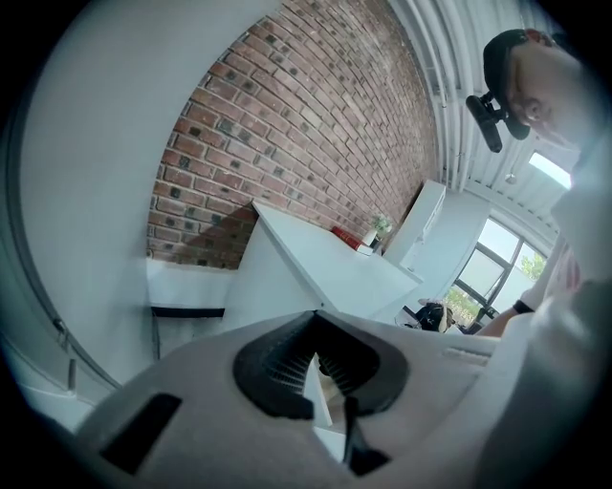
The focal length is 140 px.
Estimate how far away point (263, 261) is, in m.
0.456
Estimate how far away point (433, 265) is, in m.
2.168
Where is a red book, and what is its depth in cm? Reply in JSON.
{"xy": [354, 242], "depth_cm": 84.4}
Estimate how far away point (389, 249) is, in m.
1.714
